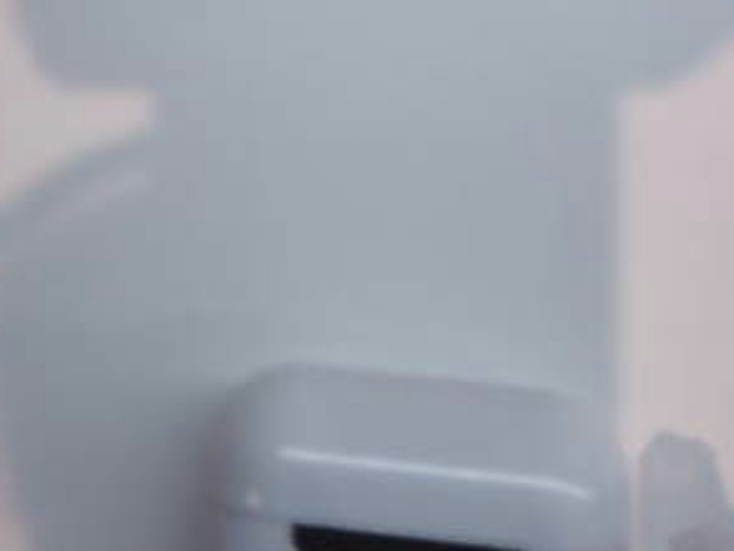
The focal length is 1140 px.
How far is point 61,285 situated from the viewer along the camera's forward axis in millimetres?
133

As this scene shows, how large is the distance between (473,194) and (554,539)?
40mm

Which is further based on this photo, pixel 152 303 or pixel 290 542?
pixel 152 303

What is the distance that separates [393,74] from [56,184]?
4.2 cm

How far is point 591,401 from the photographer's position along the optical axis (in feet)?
0.425

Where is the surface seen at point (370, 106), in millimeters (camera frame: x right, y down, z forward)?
(0, -19, 131)

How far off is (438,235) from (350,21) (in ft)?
0.088

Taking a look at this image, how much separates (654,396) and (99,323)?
0.064m

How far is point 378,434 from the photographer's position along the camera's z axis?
0.113 meters

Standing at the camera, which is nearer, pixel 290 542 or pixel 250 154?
pixel 290 542

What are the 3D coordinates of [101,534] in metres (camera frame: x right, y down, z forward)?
(-0.030, 0.030, 0.133)

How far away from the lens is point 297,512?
4.36 inches

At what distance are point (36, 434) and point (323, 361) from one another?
0.113 feet

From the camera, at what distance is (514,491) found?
111 millimetres

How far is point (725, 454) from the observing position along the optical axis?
0.129 meters

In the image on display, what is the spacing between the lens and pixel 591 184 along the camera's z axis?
12.9 cm

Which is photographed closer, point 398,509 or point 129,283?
point 398,509

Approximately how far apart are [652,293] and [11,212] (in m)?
0.074

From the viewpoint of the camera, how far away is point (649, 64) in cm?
12.9

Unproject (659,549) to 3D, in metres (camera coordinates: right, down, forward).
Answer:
(0.032, 0.030, 0.129)

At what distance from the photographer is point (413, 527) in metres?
0.110
